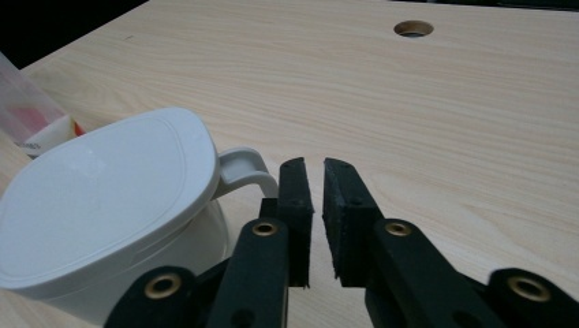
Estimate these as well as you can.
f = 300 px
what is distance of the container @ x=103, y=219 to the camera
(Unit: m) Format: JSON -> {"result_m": 0.115}
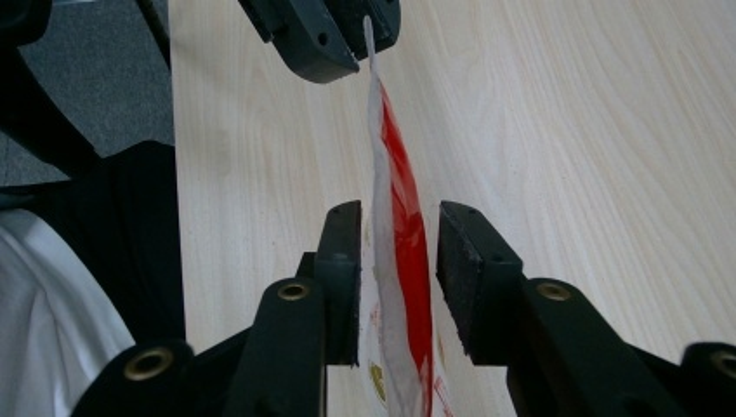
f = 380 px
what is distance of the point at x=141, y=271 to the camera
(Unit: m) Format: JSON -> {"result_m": 0.327}
